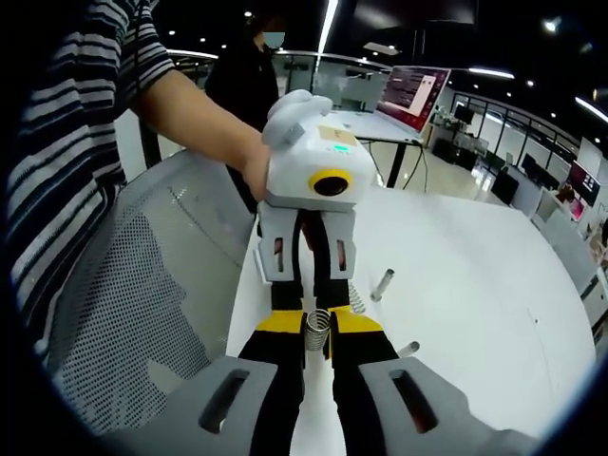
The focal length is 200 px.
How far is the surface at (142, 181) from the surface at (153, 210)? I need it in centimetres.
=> It's about 3.8 cm.
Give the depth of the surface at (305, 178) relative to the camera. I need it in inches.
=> That's 4.9 in.
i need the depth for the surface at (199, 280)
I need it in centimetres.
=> Roughly 23.5 cm.
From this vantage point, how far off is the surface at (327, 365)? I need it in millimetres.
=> It's about 187 mm away.
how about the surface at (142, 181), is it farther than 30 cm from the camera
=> No
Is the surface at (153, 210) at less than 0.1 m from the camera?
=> No
